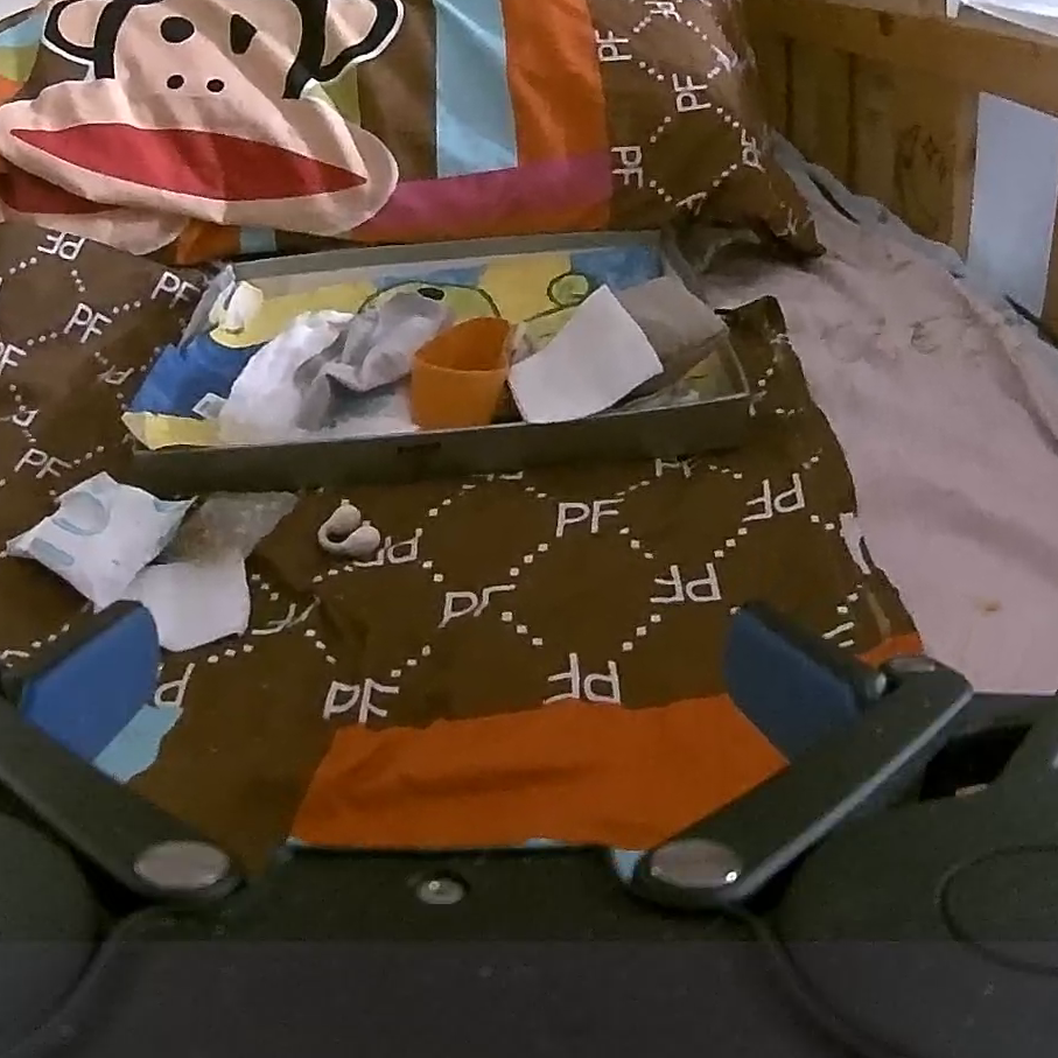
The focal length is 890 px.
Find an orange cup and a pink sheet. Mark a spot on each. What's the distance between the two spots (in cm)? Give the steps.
Orange cup: at (461, 371), depth ≈ 58.6 cm
Pink sheet: at (1031, 549), depth ≈ 37.0 cm
Difference in the image plane ≈ 30.1 cm
Depth difference = 58.6 - 37.0 = 21.6 cm
Straight-line distance = √(difference in the image plane² + depth difference²) = √(30.1² + 21.6²) = 37.0 cm
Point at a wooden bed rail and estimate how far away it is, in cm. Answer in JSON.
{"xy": [875, 92], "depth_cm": 87.4}
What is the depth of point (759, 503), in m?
0.455
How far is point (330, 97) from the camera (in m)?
0.752
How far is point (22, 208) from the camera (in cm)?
72.8
